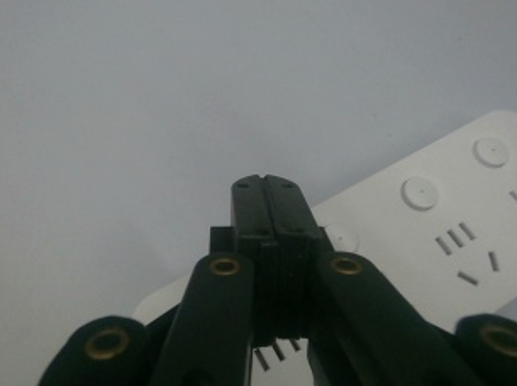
If a spotlight crossed the photo starting at the right edge, would it light the round button at 421,195 after or before lighting the centre? -> before
Which way should I slide the crop box to centre the power strip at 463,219, left or right? -> right
If the camera had to face the power strip squarely, which way would it rotate, right or left? -> right
